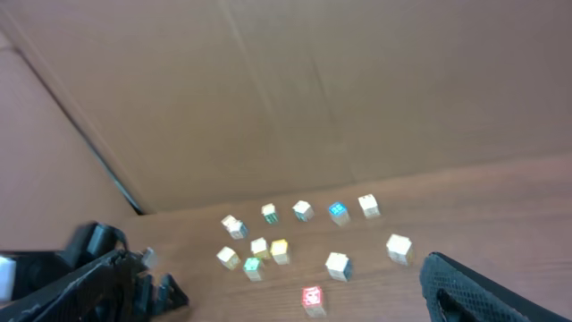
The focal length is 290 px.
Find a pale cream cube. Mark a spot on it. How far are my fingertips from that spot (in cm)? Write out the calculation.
Where the fingertips would meet: at (282, 266), depth ≈ 9.5 cm
Pale cream cube: at (227, 255), depth ≈ 64.0 cm
Forward = object depth - fingertip depth = 64.0 - 9.5 = 54.5 cm
Right of the fingertips ≈ -12.3 cm
Down from the fingertips ≈ 17.6 cm
Straight-line distance = √(forward² + right² + down²) = √(54.5² + (-12.3)² + 17.6²) = 58.6 cm
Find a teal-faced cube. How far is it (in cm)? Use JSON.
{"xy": [269, 209], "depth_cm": 73.3}
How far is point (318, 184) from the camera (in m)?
0.774
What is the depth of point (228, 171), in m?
0.854
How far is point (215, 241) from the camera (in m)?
0.754
